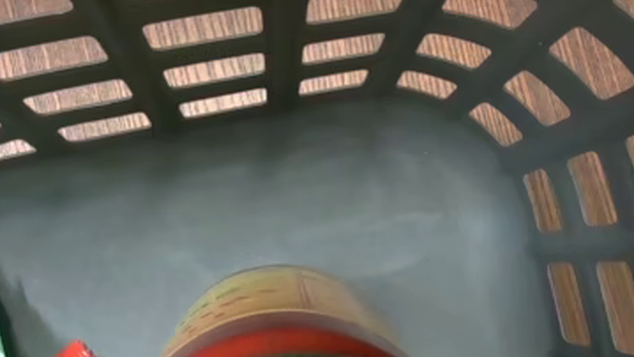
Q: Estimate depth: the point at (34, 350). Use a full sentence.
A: The point at (34, 350) sits 18.3 cm from the camera.
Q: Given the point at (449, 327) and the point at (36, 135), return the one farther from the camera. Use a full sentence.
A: Depth comparison of the point at (449, 327) and the point at (36, 135): the farther is the point at (449, 327).
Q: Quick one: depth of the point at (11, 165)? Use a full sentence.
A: The point at (11, 165) is at a depth of 18.5 cm.
